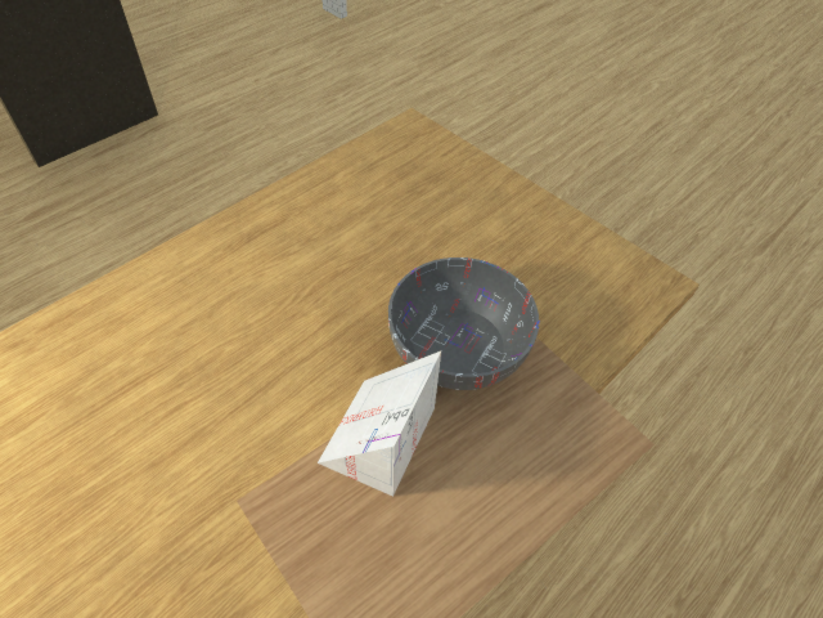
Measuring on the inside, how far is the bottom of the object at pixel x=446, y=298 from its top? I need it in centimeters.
7cm
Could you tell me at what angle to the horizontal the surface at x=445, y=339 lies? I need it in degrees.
0°
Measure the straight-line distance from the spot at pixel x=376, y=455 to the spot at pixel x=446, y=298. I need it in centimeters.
29cm
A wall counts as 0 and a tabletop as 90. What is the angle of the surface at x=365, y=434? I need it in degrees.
37°
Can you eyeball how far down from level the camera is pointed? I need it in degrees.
51°
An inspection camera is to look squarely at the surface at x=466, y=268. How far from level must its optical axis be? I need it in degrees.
6°
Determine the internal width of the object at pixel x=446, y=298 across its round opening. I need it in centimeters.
18cm
